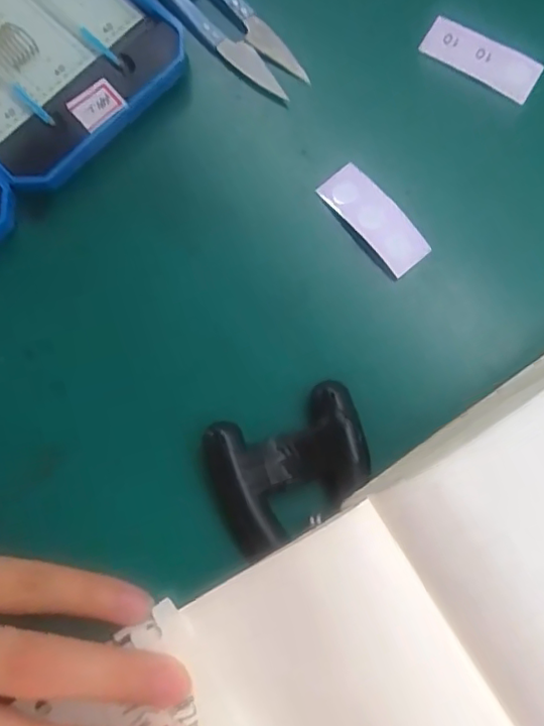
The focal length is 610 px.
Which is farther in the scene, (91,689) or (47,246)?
(47,246)

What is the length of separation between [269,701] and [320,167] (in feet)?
0.591

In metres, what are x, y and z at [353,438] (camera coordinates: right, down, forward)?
(0.026, 0.023, 0.198)

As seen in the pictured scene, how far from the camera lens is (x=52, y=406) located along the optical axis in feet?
0.706

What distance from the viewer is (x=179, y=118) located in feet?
0.761

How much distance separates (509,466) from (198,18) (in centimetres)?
19.8

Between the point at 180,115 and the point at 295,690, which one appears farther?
the point at 180,115

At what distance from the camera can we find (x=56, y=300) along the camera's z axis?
0.223m

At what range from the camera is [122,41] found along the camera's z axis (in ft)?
0.739

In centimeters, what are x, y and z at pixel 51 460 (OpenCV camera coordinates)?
(-7.6, 3.3, 21.0)

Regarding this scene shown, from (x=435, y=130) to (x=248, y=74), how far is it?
3.05 inches

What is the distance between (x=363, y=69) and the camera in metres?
0.236

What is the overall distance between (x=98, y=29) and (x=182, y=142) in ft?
0.178

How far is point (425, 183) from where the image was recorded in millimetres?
230

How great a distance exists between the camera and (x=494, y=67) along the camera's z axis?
23.0cm

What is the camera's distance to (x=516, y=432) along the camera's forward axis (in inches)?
6.74

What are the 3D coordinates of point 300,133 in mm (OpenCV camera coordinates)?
(11, -88, 225)

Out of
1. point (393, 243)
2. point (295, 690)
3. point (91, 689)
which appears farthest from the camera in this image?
point (393, 243)

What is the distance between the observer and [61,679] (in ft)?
0.560

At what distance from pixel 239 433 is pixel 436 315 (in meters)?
0.084

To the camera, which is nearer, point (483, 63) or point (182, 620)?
point (182, 620)

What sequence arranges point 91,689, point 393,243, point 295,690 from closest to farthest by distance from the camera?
point 91,689
point 295,690
point 393,243

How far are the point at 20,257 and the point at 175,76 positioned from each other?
0.297ft
